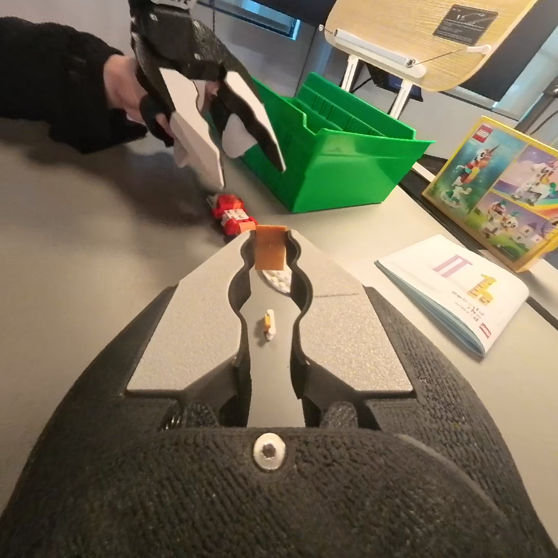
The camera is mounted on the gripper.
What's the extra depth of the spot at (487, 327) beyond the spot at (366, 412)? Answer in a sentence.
The depth gap between the spot at (366, 412) and the farther spot at (487, 327) is 204 mm.
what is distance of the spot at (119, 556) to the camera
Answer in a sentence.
The z-distance from the camera to the spot at (119, 556) is 42 mm.
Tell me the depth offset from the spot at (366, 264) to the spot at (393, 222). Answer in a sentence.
Along the optical axis, the spot at (393, 222) is offset behind the spot at (366, 264) by 90 mm.
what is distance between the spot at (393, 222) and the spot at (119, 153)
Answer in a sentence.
From the spot at (393, 222) to the spot at (119, 153) it is 358 mm.
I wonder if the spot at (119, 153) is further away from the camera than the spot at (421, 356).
yes
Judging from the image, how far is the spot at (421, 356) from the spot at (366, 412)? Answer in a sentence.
The distance separating the spot at (421, 356) and the spot at (366, 412) is roughly 22 mm.
